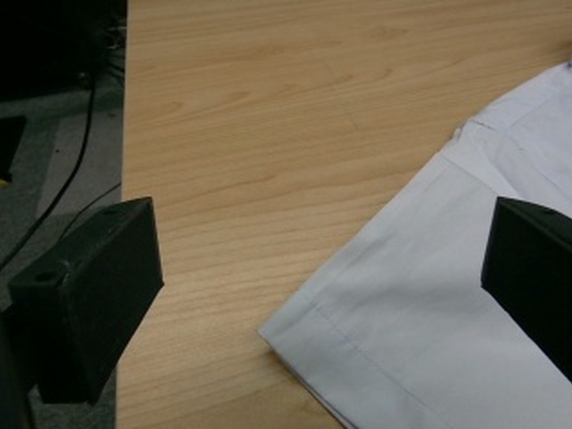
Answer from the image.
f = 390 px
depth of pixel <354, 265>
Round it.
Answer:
18 cm
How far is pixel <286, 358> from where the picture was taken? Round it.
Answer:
16 cm
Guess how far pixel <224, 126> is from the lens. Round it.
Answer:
27 cm
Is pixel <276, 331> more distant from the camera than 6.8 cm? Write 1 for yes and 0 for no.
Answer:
1
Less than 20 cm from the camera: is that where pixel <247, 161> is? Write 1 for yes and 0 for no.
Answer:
0
